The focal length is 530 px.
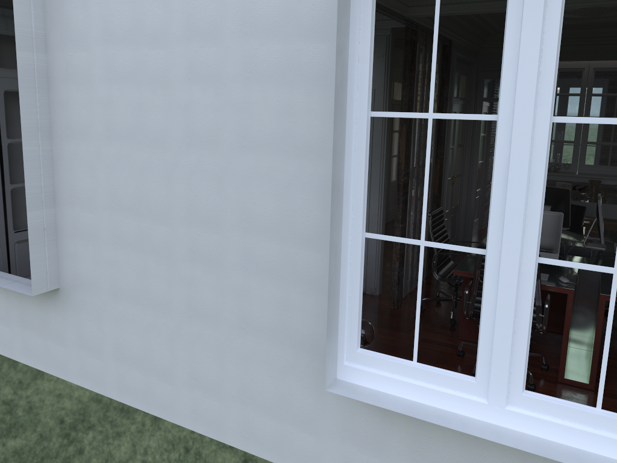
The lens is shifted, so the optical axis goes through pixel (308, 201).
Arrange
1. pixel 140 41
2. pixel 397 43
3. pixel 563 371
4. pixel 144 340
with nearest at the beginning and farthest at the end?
pixel 140 41 → pixel 144 340 → pixel 563 371 → pixel 397 43

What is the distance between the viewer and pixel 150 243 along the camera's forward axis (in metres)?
3.26

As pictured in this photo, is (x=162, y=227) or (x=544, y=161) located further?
(x=162, y=227)

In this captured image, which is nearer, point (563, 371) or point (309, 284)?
point (309, 284)

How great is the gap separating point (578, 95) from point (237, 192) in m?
6.04

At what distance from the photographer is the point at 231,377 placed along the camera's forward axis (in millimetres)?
3094

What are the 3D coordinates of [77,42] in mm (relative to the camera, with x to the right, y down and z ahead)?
(-1441, -992, 3326)

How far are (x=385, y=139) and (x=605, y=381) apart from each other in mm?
2865

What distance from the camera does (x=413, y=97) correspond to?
5.15m

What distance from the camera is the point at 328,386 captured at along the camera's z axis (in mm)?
2504

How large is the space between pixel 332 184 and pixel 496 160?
2.23ft

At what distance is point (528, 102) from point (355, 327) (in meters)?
1.24

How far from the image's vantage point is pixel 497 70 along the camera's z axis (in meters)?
7.31

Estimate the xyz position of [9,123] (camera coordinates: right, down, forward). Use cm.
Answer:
(-299, -79, 535)

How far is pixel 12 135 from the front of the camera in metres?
5.38

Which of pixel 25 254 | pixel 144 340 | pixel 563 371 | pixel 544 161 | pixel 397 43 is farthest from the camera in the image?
pixel 397 43

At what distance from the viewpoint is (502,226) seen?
83.6 inches

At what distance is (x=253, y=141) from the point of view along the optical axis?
110 inches

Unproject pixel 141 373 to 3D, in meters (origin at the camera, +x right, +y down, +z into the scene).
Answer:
(-1.08, 1.11, 3.46)

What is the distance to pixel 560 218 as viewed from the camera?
4.19 meters

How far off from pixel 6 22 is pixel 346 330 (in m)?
4.35

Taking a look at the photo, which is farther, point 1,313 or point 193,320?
point 1,313

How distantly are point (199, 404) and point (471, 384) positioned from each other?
1.73 meters
